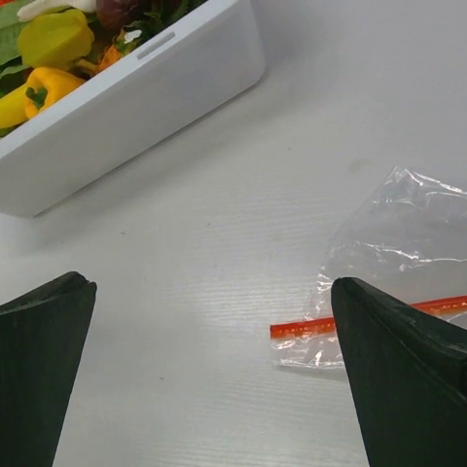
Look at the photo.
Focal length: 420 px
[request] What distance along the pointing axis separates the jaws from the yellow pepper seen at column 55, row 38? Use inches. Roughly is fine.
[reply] 14in
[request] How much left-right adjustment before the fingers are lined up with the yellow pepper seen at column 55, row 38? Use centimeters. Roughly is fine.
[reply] 17cm to the left
